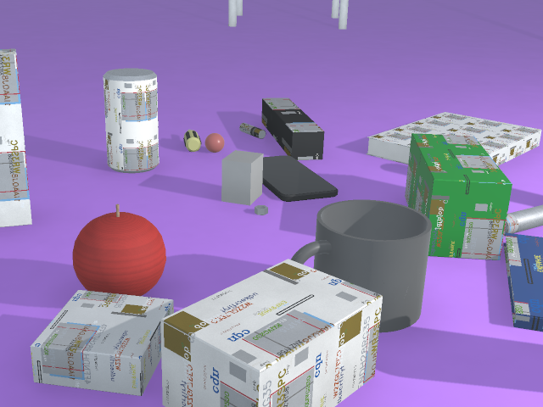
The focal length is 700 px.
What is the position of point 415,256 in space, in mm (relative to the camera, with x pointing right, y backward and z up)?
(106, -522, -39)

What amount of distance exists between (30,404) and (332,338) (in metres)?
0.19

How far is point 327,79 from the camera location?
1521 mm

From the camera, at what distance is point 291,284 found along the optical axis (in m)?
0.47

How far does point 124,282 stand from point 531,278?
0.34 metres

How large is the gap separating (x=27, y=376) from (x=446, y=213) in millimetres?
392

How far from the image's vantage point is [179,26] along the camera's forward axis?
2.38m

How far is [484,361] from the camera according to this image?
0.50 m

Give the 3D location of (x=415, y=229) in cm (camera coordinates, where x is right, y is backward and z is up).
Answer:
(11.6, -57.1, -2.1)

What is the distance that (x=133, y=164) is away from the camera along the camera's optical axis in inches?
34.08

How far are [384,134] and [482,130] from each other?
0.501 feet

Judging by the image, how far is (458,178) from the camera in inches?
25.48

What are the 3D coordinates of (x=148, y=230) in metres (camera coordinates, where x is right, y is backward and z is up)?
(-0.097, -0.549, -0.021)

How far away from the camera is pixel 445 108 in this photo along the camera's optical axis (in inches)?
50.49

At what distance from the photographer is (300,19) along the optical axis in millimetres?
2676

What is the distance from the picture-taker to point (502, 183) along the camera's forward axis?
64.0cm

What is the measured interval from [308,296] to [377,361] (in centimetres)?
8.7
